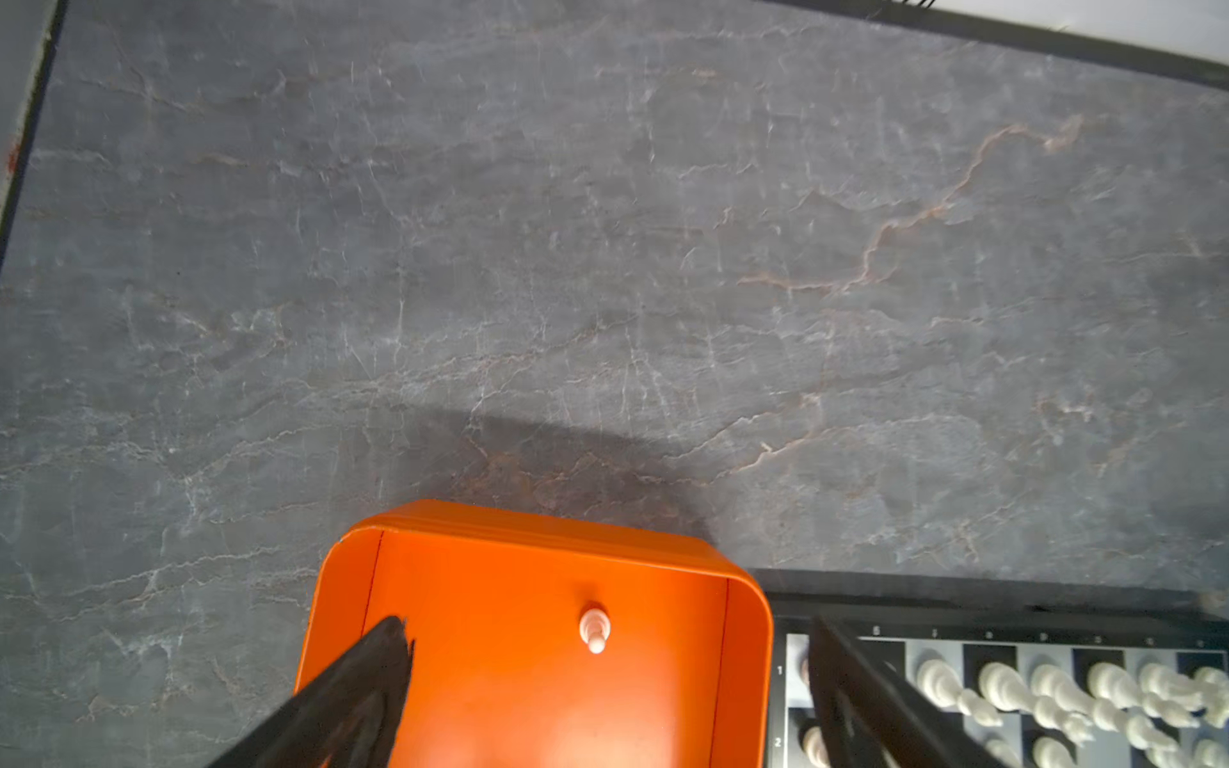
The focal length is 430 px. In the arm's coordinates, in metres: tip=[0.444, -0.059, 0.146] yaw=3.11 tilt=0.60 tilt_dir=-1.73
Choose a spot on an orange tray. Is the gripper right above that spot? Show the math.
Orange tray: at (493, 580)
Spot straight below the gripper: (585, 536)
Gap right in the image ≈ -0.046 m
Gap up in the image ≈ -0.023 m
Image right, in the arm's axes = (cos(yaw), sin(yaw)) = (cos(3.11), sin(3.11)) = (-1.000, 0.032)
Image up, in the arm's axes = (-sin(yaw), cos(yaw)) = (-0.032, -1.000)
Move = gap right × image right + gap up × image up = -0.046 × (-1.000, 0.032) + (-0.023) × (-0.032, -1.000) = (0.047, 0.022) m
New position = tip + move = (0.444, -0.059) + (0.047, 0.022) = (0.491, -0.037) m
Length of the move = √(0.047² + 0.022²) = 0.052 m
Lined up (within 0.02 m)? 0.052 ≥ 0.02, so no
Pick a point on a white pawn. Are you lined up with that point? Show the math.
White pawn: at (941, 686)
Spot straight below the gripper: (585, 536)
Gap right in the image ≈ 0.175 m
Gap up in the image ≈ -0.069 m
Image right, in the arm's axes = (cos(yaw), sin(yaw)) = (cos(3.11), sin(3.11)) = (-1.000, 0.032)
Image up, in the arm's axes = (-sin(yaw), cos(yaw)) = (-0.032, -1.000)
Move = gap right × image right + gap up × image up = 0.175 × (-1.000, 0.032) + (-0.069) × (-0.032, -1.000) = (-0.173, 0.075) m
New position = tip + move = (0.444, -0.059) + (-0.173, 0.075) = (0.271, 0.016) m
Length of the move = √((-0.173)² + 0.075²) = 0.189 m
Lined up (within 0.02 m)? 0.189 ≥ 0.02, so no
